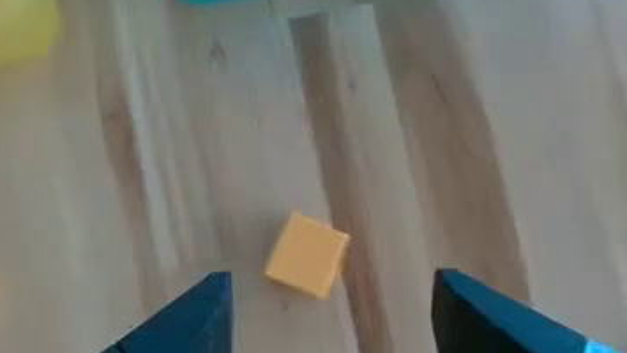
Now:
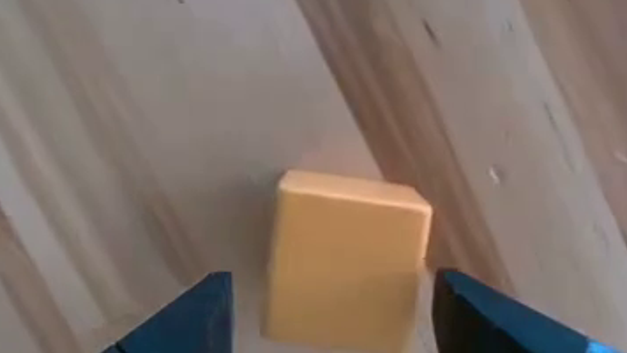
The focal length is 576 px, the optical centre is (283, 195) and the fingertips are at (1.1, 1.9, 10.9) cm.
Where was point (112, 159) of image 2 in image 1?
[209, 189]
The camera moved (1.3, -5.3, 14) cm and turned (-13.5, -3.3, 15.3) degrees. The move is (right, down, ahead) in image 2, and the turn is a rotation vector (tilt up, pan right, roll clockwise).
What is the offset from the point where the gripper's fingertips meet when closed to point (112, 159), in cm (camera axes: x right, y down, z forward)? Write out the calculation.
In image 1: (209, 189)
Lens distortion: small
Corrected for the turn = (209, 189) rotated by (13.5, 3.3, -15.3) degrees = (223, 68)
Parallax in x = 223 - 112 = 111 px
Pixels from centre = 223 - 283 = -60 px
Depth = (focal length * move right - pixels from centre * move ahead) / parallax = (576 * 1.3 - (-60) * 14) / 111 = (748.8 - (-840)) / 111 = 1588.8 / 111 = 14.3 cm
Right of the camera = (x - centre x) * depth / focal length = (112 - 283) * 14.3 / 576 = -4.2 cm
Down from the camera = (y - centre y) * depth / focal length = (159 - 195) * 14.3 / 576 = -0.9 cm
Offset = (right, down, depth) - fingertips = (-4.2, -0.9, 14.3) - (1.1, 1.9, 10.9) = (-5.3, -2.8, 3.4) cm
Between the fingers? no
